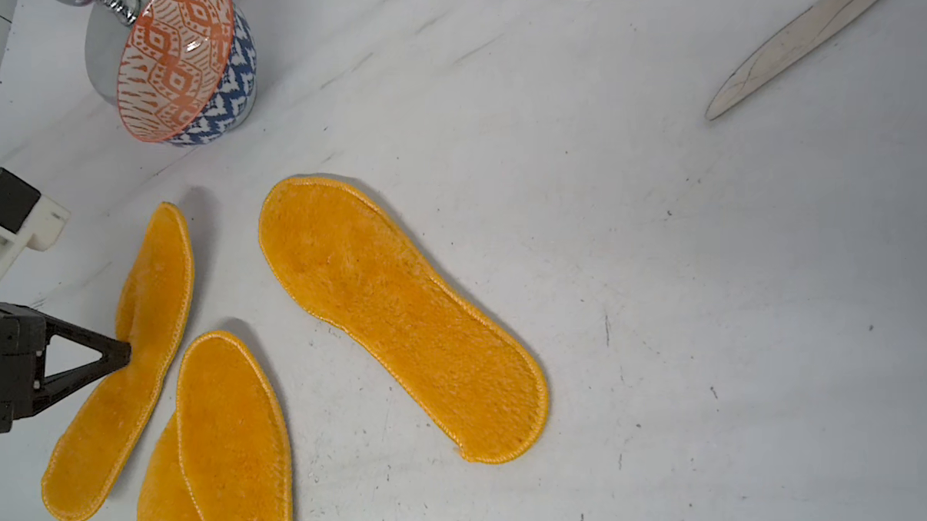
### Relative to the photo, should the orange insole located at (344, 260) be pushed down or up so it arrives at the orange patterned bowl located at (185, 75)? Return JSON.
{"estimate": "up"}

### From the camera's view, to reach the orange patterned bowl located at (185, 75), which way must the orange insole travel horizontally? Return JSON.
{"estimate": "left"}

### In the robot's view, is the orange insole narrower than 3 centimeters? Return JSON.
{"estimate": false}

